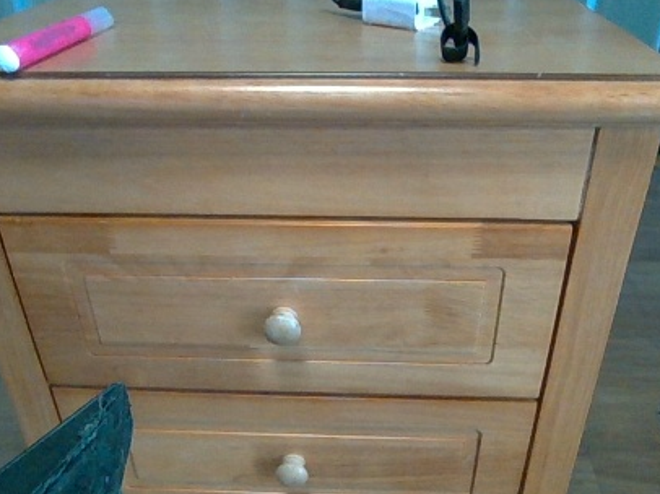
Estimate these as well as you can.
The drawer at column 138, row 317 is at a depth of 47 cm.
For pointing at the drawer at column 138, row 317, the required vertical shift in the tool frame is down.
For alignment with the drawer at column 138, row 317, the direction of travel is left.
